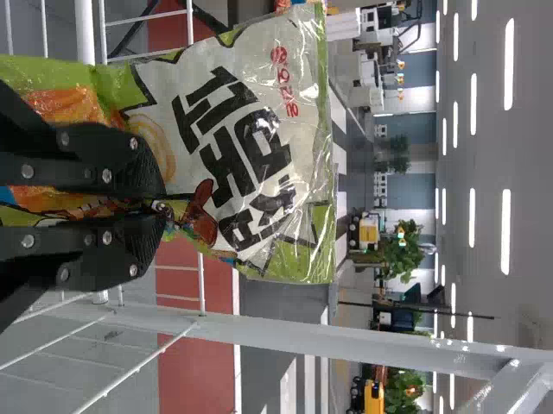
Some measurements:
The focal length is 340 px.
Along the viewing direction, how far away is pixel (211, 161) (centimeters)? Digits only.
17.5
Check whether the distance from the camera to pixel (127, 99) is below 10 cm.
No
How far is pixel (341, 238) from pixel (3, 166) (centimeters)? Digits only.
663.5
I need the actual distance from pixel (211, 161) to pixel (263, 77), not the on-screen one. Measure in centimeters. Digits only.
5.1
Please estimate how far pixel (123, 163) lies from pixel (127, 99). Measure in centimeters. Digits only.
7.2
Which is closest to the camera between pixel (123, 163) and pixel (3, 166)?
pixel (3, 166)
I want the one farther from the camera, pixel (341, 238) or pixel (291, 106).
pixel (341, 238)
Find the depth of pixel (263, 77). Measure in centimeters. Digits only.
17.5
